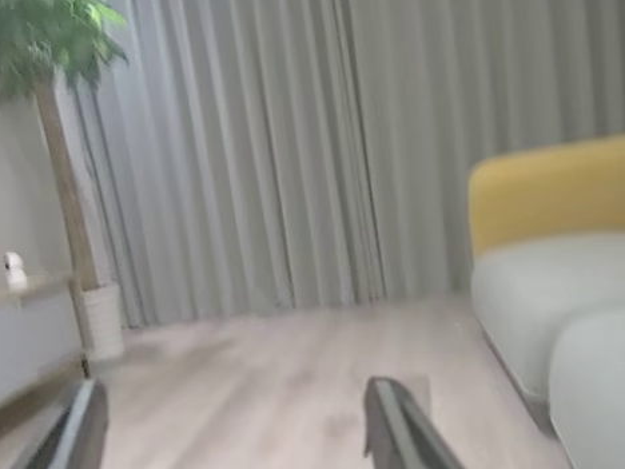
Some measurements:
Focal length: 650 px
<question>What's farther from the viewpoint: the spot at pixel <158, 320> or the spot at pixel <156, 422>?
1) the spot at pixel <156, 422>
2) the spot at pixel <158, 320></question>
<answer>2</answer>
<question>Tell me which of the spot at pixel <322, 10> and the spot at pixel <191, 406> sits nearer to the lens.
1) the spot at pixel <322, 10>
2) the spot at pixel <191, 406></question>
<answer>2</answer>
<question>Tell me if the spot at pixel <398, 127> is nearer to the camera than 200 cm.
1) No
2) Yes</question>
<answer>1</answer>
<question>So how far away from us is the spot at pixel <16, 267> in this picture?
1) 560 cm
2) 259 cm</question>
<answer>2</answer>
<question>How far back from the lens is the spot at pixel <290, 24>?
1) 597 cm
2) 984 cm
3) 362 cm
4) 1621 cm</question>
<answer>3</answer>
